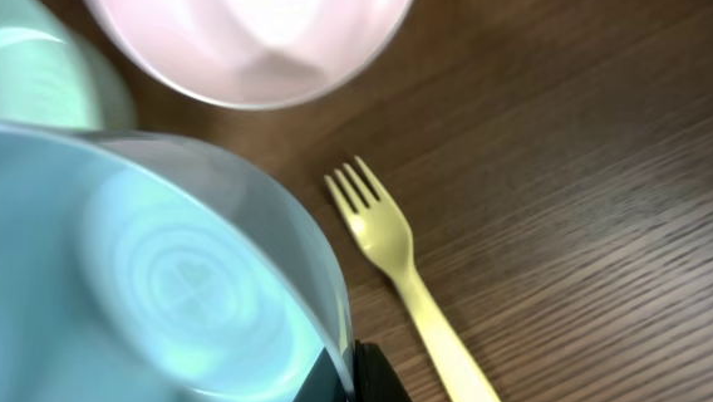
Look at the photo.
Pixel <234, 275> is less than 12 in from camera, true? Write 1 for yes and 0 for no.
1
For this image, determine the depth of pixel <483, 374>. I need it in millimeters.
202 mm
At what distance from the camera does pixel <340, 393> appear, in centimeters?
6.7 cm
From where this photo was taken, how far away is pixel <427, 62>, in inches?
7.0 in
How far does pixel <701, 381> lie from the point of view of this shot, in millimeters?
199 mm
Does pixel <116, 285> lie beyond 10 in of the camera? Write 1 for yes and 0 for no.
0
